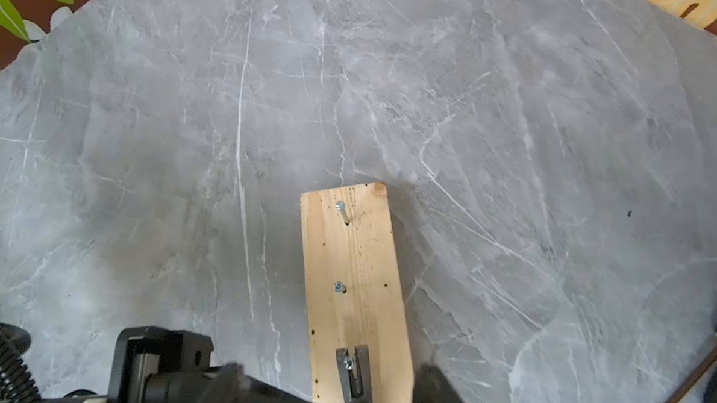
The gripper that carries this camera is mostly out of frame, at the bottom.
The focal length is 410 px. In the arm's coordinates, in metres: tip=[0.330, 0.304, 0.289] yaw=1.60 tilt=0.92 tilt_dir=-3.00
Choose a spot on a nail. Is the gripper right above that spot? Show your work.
Nail: pixel (349, 362)
Going straight down, the gripper lands at: (373, 371)
Offset right in the picture: about -0.017 m
Offset up in the picture: about 0.005 m
Picture right, in the arm's axes = (cos(yaw), sin(yaw)) = (cos(1.60), sin(1.60)) = (-0.029, 1.000)
Picture up, in the arm's axes = (-sin(yaw), cos(yaw)) = (-1.000, -0.029)
Move = offset right * picture right + offset up * picture up = -0.017 * (-0.029, 1.000) + 0.005 * (-1.000, -0.029) = (-0.005, -0.017) m
Target = tip + move = (0.330, 0.304) + (-0.005, -0.017) = (0.325, 0.287) m
Length of the move = sqrt((-0.005)^2 + (-0.017)^2) = 0.018 m
Lined up (within 0.02 m)? 0.018 < 0.02, so yes
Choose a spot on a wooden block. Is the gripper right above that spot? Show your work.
Wooden block: pixel (353, 270)
Going straight down, the gripper lands at: (373, 371)
Offset right in the picture: about -0.013 m
Offset up in the picture: about 0.069 m
Picture right, in the arm's axes = (cos(yaw), sin(yaw)) = (cos(1.60), sin(1.60)) = (-0.029, 1.000)
Picture up, in the arm's axes = (-sin(yaw), cos(yaw)) = (-1.000, -0.029)
Move = offset right * picture right + offset up * picture up = -0.013 * (-0.029, 1.000) + 0.069 * (-1.000, -0.029) = (-0.069, -0.015) m
Target = tip + move = (0.330, 0.304) + (-0.069, -0.015) = (0.261, 0.289) m
Length of the move = sqrt((-0.069)^2 + (-0.015)^2) = 0.071 m
Lined up (within 0.02 m)? 0.071 >= 0.02, so no
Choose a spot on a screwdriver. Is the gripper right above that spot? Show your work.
Screwdriver: pixel (682, 395)
Going straight down, the gripper lands at: (373, 371)
Offset right in the picture: about 0.229 m
Offset up in the picture: about -0.014 m
Picture right, in the arm's axes = (cos(yaw), sin(yaw)) = (cos(1.60), sin(1.60)) = (-0.029, 1.000)
Picture up, in the arm's axes = (-sin(yaw), cos(yaw)) = (-1.000, -0.029)
Move = offset right * picture right + offset up * picture up = 0.229 * (-0.029, 1.000) + (-0.014) * (-1.000, -0.029) = (0.007, 0.229) m
Target = tip + move = (0.330, 0.304) + (0.007, 0.229) = (0.337, 0.533) m
Length of the move = sqrt(0.007^2 + 0.229^2) = 0.229 m
Lined up (within 0.02 m)? 0.229 >= 0.02, so no
